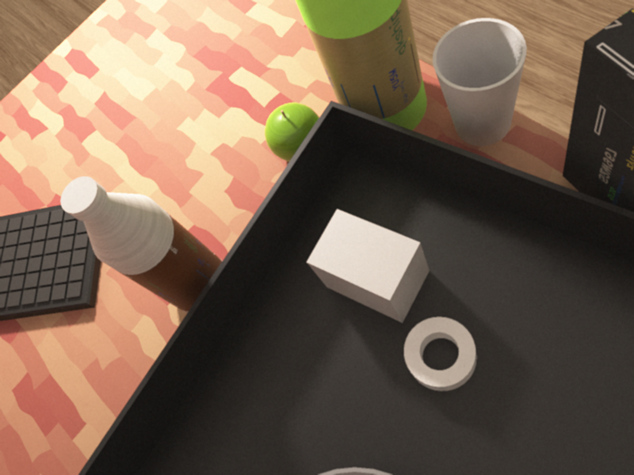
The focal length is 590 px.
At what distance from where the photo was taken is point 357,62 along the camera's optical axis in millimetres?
503

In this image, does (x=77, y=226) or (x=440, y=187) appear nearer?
(x=440, y=187)

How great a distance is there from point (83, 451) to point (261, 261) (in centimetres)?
24.9

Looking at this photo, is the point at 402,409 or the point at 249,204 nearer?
the point at 402,409

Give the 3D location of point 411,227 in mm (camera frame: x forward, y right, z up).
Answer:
(562, 90, 9)

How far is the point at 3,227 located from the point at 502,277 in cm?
55.9

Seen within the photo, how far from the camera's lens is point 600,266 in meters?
0.498

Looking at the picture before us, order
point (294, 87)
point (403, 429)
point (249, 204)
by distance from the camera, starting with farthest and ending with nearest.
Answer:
point (294, 87) > point (249, 204) > point (403, 429)

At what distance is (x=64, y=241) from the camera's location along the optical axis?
65.8 cm

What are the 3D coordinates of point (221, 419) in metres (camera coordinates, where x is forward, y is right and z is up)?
(0.538, -0.087, -0.165)

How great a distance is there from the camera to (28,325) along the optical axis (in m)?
0.646

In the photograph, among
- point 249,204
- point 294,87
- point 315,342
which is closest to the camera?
point 315,342

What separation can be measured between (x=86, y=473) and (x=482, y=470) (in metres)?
0.315

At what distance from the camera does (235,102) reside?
692mm

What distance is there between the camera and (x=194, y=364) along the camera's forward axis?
1.783 feet

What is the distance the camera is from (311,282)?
0.568 meters

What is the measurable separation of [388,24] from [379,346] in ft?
0.893

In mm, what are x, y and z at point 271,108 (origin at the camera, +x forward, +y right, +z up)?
(673, -52, 146)

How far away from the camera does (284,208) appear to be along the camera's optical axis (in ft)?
1.840

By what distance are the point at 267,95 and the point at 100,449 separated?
16.11 inches

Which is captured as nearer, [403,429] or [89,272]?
[403,429]

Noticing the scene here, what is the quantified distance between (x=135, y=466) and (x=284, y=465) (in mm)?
138

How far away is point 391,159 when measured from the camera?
586 millimetres
